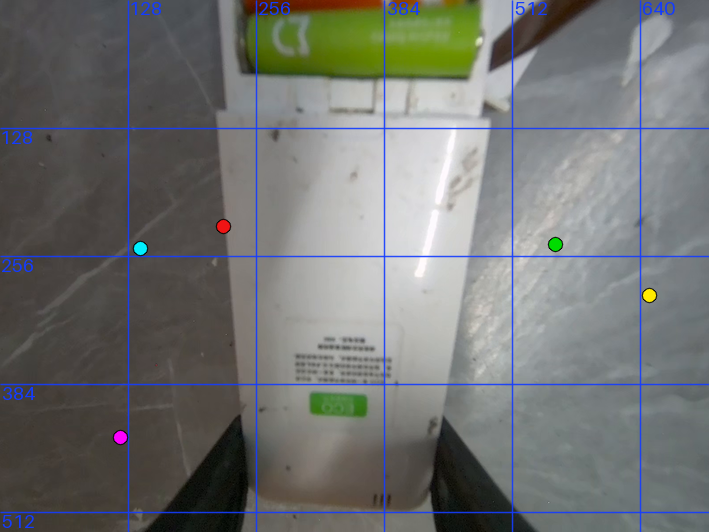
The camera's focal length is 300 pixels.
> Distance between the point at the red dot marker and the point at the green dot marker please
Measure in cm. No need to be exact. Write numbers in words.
ten centimetres
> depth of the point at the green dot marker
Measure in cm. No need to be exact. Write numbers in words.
nine centimetres
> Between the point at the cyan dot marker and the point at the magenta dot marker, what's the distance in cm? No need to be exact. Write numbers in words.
nine centimetres
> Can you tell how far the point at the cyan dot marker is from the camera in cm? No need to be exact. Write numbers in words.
ten centimetres
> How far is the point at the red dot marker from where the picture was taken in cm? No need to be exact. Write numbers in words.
ten centimetres
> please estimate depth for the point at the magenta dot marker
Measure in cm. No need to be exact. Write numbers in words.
thirteen centimetres
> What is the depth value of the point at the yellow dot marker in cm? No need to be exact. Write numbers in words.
nine centimetres
